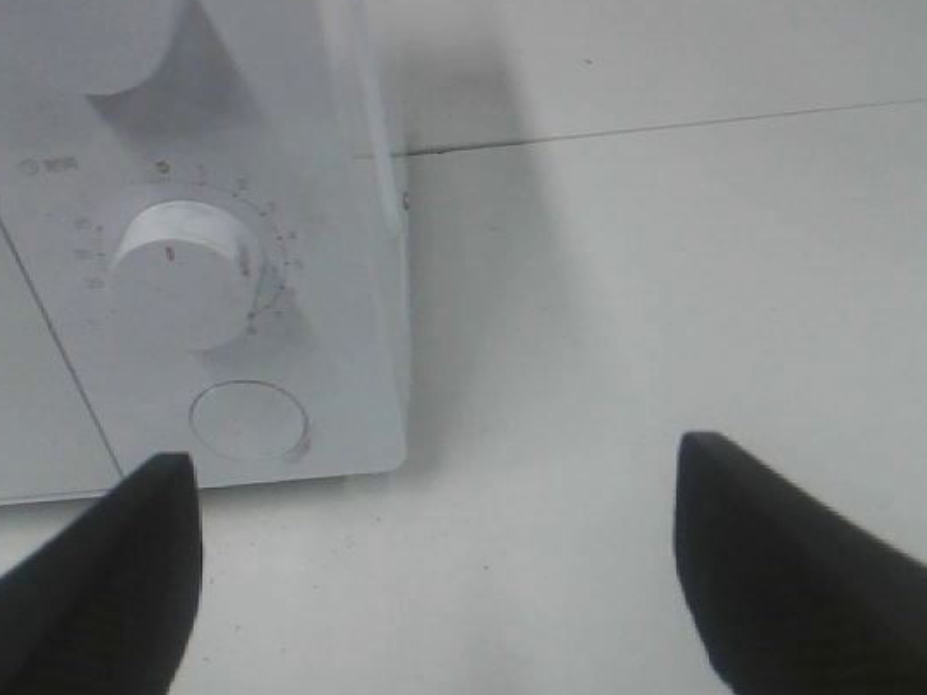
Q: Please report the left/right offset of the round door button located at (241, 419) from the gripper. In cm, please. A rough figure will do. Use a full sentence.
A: The TCP must translate sideways to align with the round door button located at (241, 419), by 6 centimeters to the left.
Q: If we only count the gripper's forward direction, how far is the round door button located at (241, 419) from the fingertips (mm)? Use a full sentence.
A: Looking down the gripper's axis, the fingertips are behind the round door button located at (241, 419) by 141 millimeters.
